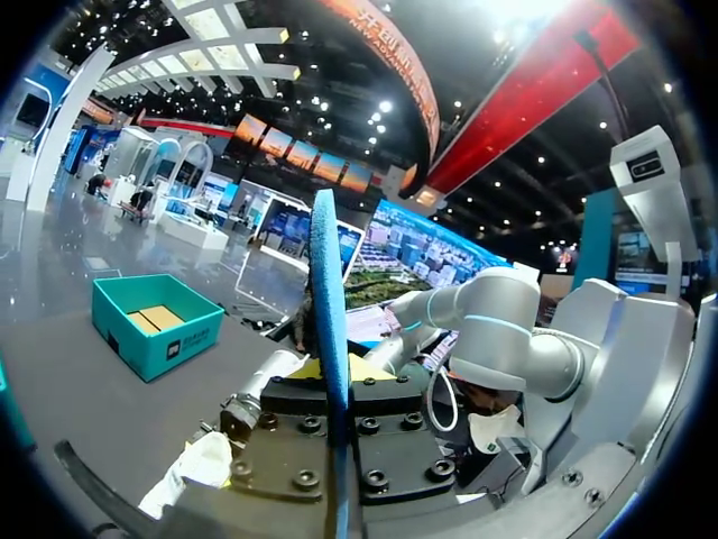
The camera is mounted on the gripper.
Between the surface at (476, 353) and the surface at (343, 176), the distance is 717 cm.
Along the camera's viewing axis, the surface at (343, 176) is 686 cm out.
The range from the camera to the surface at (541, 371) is 25 cm.
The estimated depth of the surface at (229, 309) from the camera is 286 cm.
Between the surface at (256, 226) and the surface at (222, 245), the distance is 170 cm.
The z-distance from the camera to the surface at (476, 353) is 29 cm.
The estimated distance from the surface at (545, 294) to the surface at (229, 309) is 782 cm.
